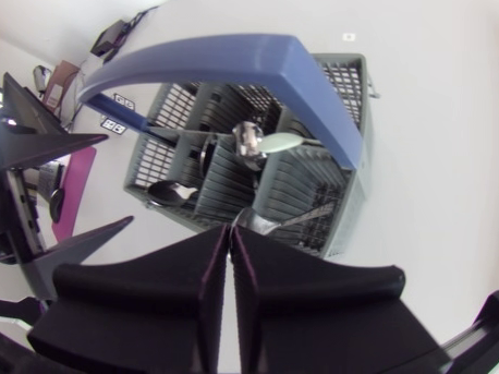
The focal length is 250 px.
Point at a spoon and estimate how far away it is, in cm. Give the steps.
Position in the image: (169, 194)
Edge pixels: (147, 191), (190, 195)
Size in pixels = sqrt((190 - 147)**2 + (195 - 191)**2) = 43 px
Actual size ~ 4.0 cm
Depth = focal length * actual size / size in pixels = 250 * 4.0 / 43 = 23.3 cm
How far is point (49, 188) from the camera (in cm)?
79.3
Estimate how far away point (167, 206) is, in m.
0.213
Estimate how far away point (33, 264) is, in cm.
11.3
